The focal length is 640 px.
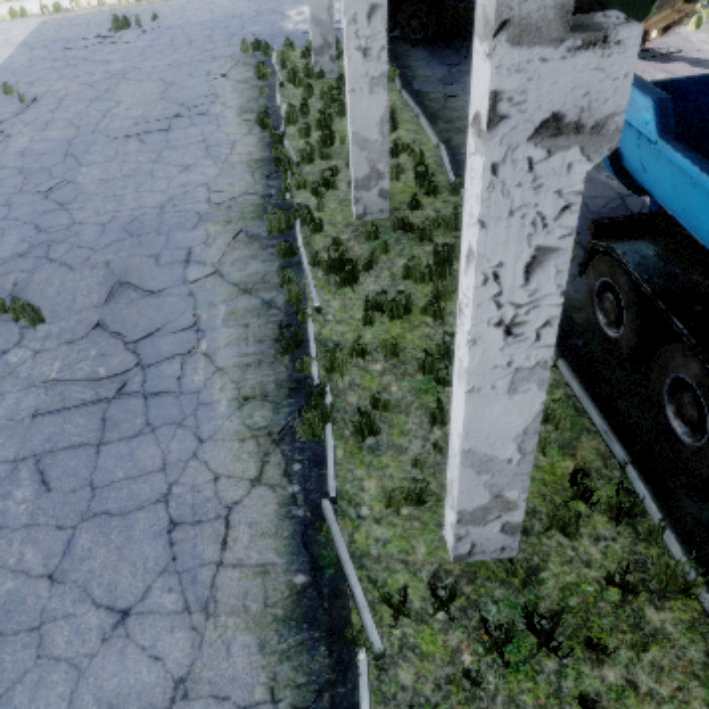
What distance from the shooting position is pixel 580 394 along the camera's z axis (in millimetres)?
7772

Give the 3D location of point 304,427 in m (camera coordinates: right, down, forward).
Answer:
(-0.60, 0.78, 7.46)

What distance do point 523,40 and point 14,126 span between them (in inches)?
612

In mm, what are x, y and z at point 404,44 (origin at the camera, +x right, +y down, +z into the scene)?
(1426, -8815, 17124)

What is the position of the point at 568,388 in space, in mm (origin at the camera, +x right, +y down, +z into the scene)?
(2465, 315, 8016)

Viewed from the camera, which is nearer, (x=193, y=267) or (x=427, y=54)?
(x=193, y=267)

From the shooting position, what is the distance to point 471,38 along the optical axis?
1711cm

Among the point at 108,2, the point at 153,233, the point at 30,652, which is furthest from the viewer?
the point at 108,2

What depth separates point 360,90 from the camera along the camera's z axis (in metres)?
9.11

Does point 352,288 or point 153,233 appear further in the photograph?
point 153,233

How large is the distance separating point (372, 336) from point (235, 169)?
5.57 meters

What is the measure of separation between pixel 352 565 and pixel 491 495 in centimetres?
150

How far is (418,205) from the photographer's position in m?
10.8

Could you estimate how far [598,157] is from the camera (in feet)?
12.0

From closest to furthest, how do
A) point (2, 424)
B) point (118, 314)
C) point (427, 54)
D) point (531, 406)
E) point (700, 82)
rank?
point (531, 406), point (700, 82), point (2, 424), point (118, 314), point (427, 54)

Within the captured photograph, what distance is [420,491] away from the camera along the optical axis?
6.82 meters

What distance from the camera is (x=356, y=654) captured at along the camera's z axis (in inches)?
236

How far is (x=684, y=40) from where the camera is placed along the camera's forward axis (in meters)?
15.8

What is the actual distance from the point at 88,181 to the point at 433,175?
23.1 ft

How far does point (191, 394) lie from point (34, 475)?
201 cm

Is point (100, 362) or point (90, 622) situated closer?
point (90, 622)

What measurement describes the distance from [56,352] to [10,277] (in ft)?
7.82

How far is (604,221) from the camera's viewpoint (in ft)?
25.9
